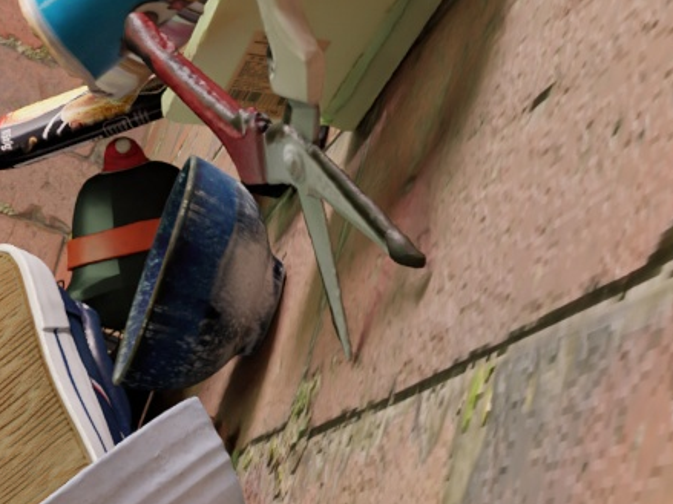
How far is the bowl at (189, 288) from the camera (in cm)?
66.0
